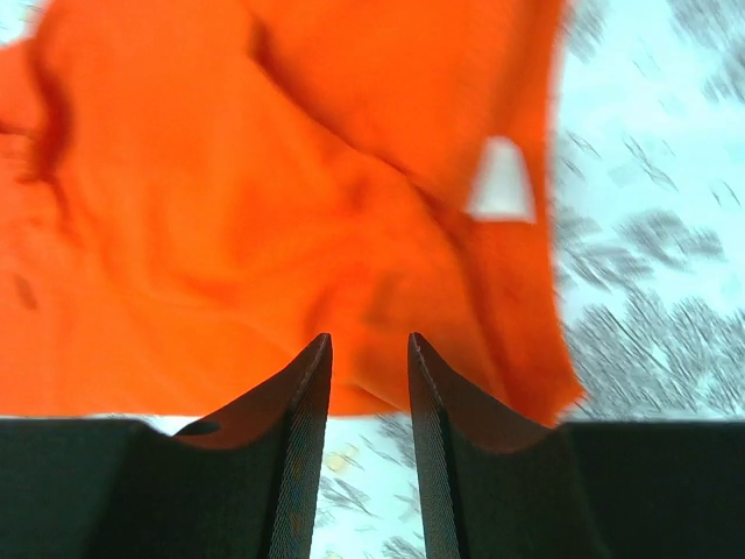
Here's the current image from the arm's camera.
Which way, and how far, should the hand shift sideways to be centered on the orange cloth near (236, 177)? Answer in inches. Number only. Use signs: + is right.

-2.2

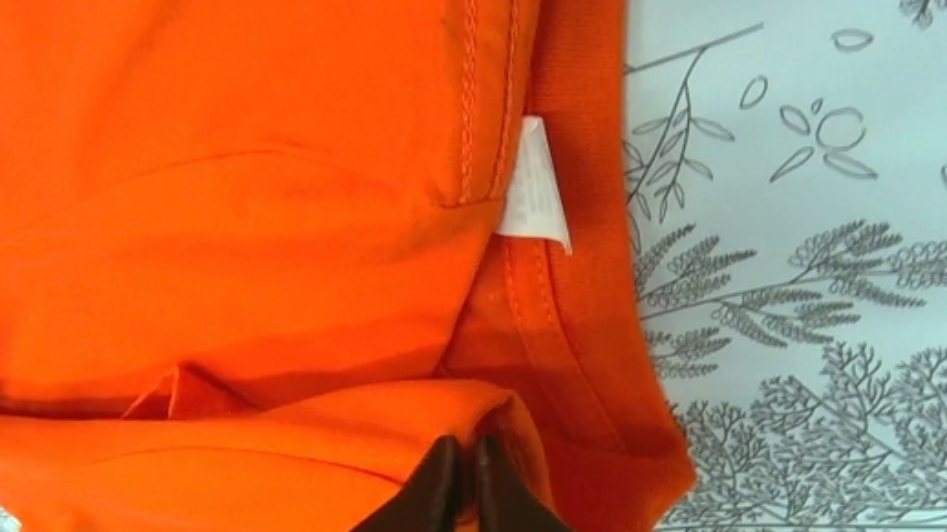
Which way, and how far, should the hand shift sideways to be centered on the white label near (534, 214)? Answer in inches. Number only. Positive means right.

0.6

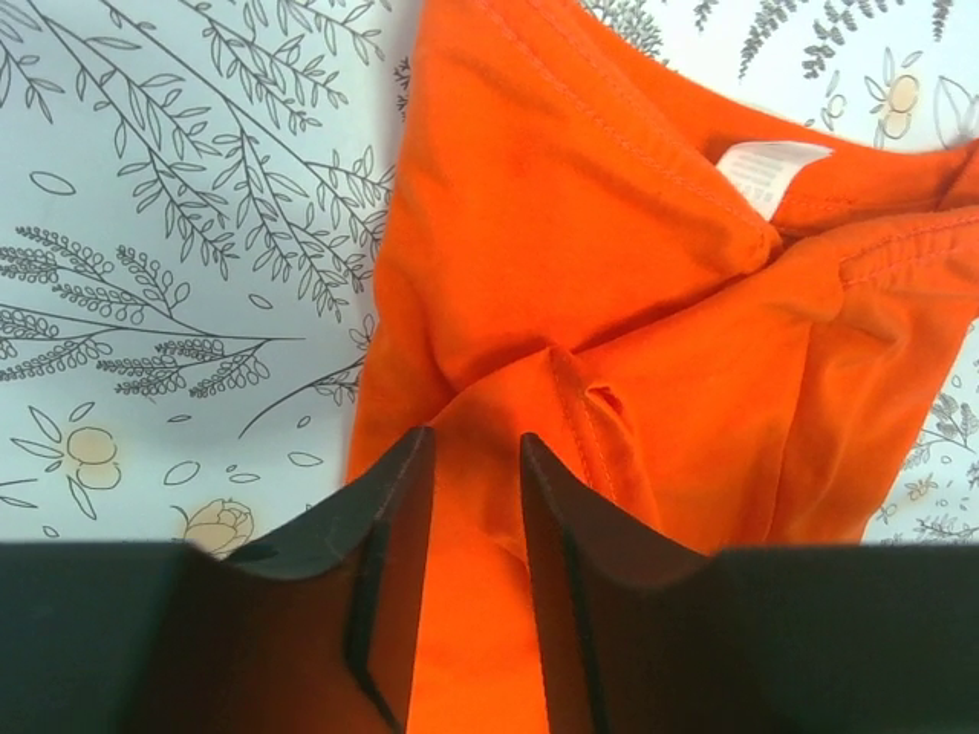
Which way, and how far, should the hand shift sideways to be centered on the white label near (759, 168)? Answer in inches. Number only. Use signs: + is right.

2.9

